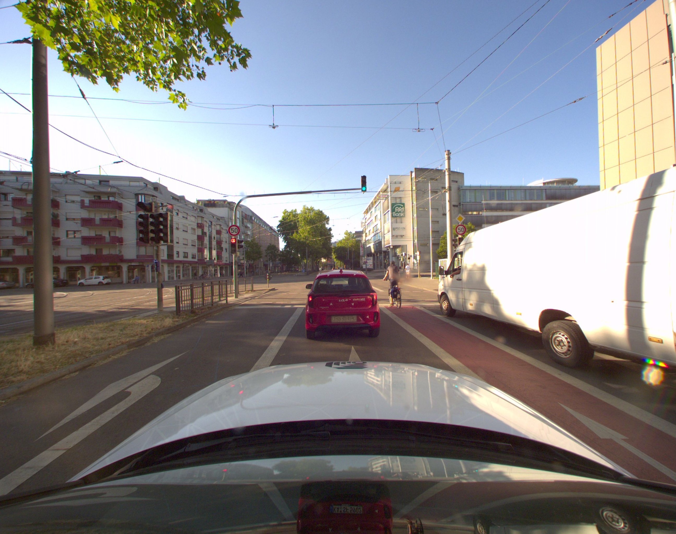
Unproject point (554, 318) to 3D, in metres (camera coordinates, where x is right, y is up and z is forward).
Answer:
(3.74, -0.92, 4.47)

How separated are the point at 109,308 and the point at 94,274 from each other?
4488 cm

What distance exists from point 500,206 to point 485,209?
3.58 meters

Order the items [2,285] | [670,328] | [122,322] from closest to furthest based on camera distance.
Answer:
[670,328]
[122,322]
[2,285]

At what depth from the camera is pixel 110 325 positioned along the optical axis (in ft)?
21.6

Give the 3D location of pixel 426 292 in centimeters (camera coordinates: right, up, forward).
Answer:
(501, -159, 1509)

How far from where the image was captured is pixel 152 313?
8885mm

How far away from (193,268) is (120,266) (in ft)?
43.7

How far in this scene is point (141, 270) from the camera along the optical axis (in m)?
44.5

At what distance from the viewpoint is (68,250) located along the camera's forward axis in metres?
39.3

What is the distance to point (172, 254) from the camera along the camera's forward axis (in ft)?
159

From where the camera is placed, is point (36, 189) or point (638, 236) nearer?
point (638, 236)

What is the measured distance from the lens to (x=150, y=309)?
1093 centimetres

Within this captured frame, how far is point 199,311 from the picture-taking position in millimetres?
8443

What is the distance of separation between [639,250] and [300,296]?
12362 millimetres

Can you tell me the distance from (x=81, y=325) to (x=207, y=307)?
3215 millimetres

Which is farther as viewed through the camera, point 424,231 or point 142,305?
point 424,231

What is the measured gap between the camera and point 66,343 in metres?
4.75

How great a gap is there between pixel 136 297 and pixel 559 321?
21773 millimetres

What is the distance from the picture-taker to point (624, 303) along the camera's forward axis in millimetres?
3057

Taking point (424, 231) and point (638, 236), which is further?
point (424, 231)

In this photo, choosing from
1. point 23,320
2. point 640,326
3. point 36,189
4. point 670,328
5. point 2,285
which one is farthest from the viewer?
point 2,285

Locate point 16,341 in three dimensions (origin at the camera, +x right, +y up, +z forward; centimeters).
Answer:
(-674, -155, 523)
